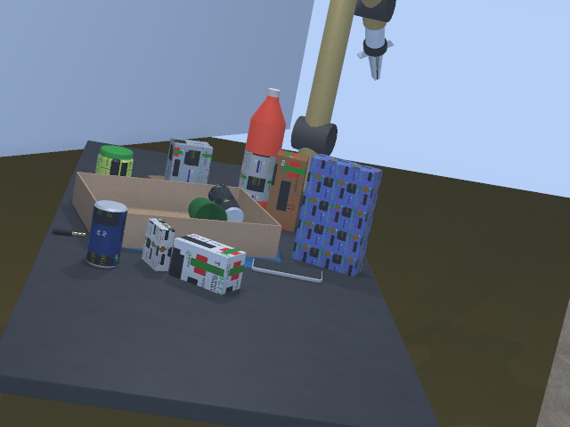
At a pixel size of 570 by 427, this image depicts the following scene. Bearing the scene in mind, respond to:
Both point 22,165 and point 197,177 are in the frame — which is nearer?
point 197,177

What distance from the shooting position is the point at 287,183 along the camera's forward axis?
2842 millimetres

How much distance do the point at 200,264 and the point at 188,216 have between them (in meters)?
0.480

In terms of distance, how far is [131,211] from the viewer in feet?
9.099

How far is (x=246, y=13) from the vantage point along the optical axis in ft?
23.462

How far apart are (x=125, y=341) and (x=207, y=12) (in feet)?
16.428

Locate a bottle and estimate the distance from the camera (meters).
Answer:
(263, 148), 2.901 meters

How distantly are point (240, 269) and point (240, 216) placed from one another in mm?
362

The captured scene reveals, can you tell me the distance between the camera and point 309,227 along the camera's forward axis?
263.3cm

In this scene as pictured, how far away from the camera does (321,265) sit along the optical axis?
2.639 metres

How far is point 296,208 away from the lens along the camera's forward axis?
112.39 inches

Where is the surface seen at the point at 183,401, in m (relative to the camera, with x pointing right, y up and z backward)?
(-0.156, -0.287, -1.832)

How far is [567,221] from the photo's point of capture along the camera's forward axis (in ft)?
22.384

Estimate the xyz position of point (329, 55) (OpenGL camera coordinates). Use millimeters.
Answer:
(112, 403, -3065)

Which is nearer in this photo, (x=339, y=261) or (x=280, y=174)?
(x=339, y=261)

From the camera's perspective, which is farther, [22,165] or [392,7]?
[22,165]

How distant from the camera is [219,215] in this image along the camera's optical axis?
271.5 centimetres

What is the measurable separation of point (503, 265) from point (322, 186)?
319.1cm
